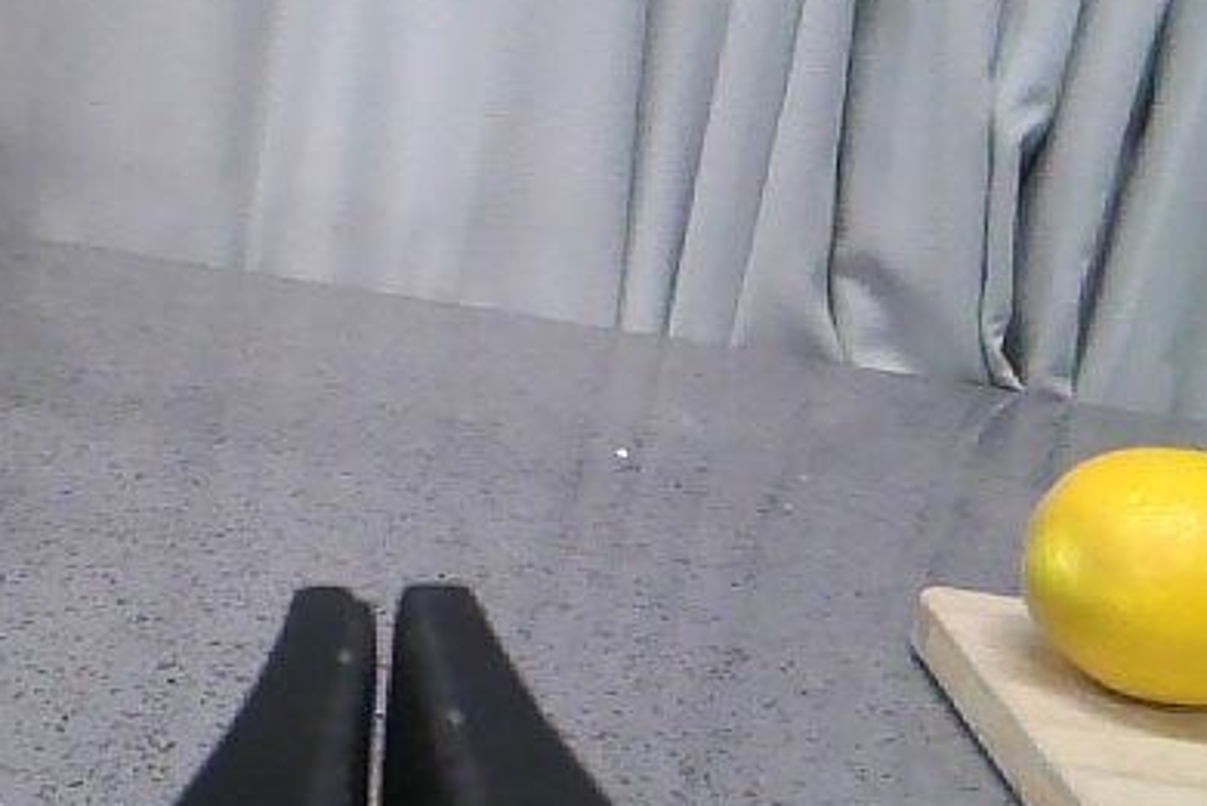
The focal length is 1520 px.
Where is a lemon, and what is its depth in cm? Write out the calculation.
Position in the image: (1183, 572)
Edges: (1188, 449), (1188, 702)
Apparent size = 702 - 449 = 253 px
Physical size ≈ 6.3 cm
Depth = focal length · physical size / apparent size = 1520 · 6.3 / 253 = 37.8 cm
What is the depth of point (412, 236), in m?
0.79
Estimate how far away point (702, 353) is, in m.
0.76
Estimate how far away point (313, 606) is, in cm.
10.5
